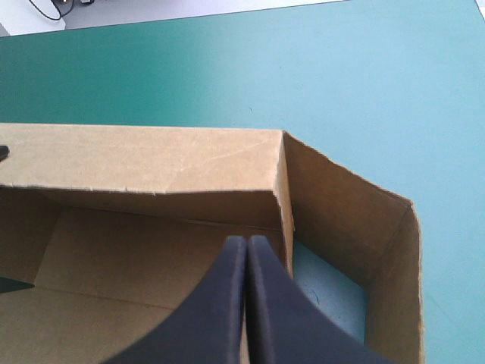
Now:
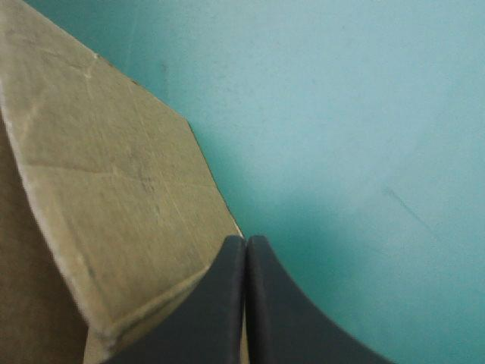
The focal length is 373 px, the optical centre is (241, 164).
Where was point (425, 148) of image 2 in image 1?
[452, 272]
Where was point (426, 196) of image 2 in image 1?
[454, 303]
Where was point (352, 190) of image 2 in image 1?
hidden
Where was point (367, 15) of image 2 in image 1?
[412, 188]
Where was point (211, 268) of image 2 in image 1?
on the gripper
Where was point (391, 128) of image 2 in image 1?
[429, 256]
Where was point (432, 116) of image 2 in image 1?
[455, 253]
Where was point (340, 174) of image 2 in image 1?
hidden
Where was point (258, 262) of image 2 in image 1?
on the gripper
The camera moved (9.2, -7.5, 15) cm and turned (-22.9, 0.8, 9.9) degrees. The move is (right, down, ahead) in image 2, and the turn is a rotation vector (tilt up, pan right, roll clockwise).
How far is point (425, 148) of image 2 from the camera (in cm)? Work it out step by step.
Same point in image 1: (452, 272)
Lens distortion: small
Without the rotation = (452, 272) rotated by (22.9, -0.8, -9.9) degrees = (444, 84)
Shift in y = 84 − 148 = -64 px
Pixels from centre = 84 − 164 = -80 px
Depth = (focal length × move down − pixels from centre × move ahead) / shift = (373 × (-7.5) − (-80) × 15) / (-64) = (-2797.5 − (-1200)) / (-64) = -1597.5 / (-64) = 25.0 cm
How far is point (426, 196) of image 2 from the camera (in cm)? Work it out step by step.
Same point in image 1: (454, 303)
Lens distortion: small
Without the rotation = (454, 303) rotated by (22.9, -0.8, -9.9) degrees = (445, 113)
Shift in y = 113 − 196 = -83 px
Pixels from centre = 113 − 164 = -51 px
Depth = (focal length × move down − pixels from centre × move ahead) / shift = (373 × (-7.5) − (-51) × 15) / (-83) = (-2797.5 − (-765)) / (-83) = -2032.5 / (-83) = 24.5 cm
